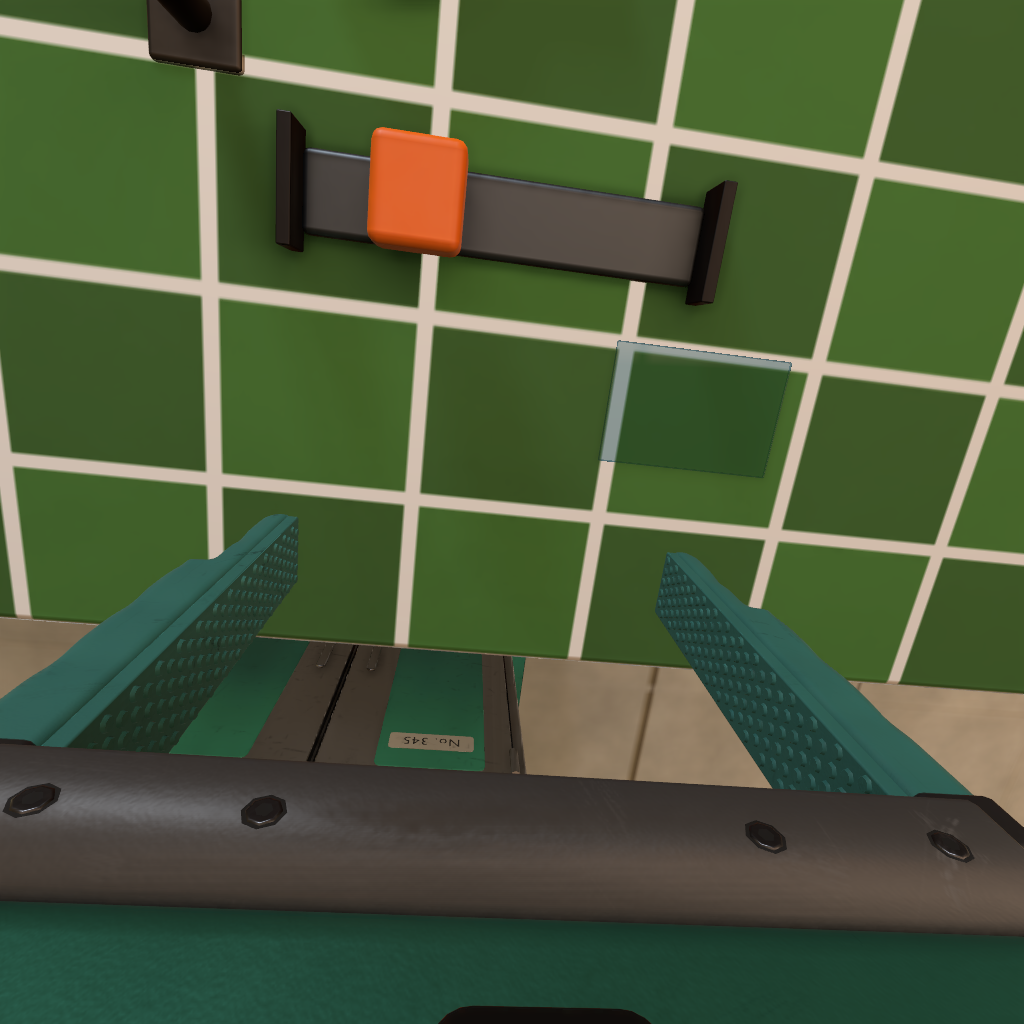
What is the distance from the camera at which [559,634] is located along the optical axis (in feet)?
1.437

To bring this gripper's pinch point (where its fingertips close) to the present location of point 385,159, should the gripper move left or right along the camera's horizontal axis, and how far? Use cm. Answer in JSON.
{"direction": "left", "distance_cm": 5.5}

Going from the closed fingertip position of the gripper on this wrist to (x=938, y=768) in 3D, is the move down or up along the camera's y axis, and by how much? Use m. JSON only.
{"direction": "down", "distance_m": 0.027}

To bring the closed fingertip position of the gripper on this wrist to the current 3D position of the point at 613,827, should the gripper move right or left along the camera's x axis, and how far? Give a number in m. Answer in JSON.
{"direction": "right", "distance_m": 0.022}

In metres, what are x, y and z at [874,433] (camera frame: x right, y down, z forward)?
(0.254, -0.055, 0.408)

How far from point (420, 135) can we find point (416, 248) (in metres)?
0.053

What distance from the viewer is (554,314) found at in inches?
14.64

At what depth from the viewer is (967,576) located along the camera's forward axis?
17.54 inches

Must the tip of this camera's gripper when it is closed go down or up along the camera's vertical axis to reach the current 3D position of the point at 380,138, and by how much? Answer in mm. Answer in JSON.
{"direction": "up", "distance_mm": 209}

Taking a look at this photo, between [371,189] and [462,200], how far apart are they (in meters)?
0.047

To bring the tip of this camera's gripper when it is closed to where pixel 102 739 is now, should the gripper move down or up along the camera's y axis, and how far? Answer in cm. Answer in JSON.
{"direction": "down", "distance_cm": 1.8}

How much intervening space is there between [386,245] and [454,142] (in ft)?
0.203

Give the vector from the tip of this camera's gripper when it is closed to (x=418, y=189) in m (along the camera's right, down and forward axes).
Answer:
(-0.039, -0.187, 0.095)

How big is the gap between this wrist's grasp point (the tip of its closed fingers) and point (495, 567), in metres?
0.213

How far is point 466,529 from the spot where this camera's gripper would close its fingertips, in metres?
0.204

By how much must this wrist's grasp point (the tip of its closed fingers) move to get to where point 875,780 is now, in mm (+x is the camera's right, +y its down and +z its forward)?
(73, 27, -107)

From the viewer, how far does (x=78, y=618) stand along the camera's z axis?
411 mm

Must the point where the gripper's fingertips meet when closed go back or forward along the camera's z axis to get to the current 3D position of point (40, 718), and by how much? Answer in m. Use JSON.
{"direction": "back", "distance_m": 0.118}

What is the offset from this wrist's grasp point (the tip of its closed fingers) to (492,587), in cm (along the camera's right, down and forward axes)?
(-0.4, 3.6, 21.6)

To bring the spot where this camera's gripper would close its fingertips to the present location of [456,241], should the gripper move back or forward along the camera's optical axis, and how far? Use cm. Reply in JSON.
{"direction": "forward", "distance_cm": 10.5}
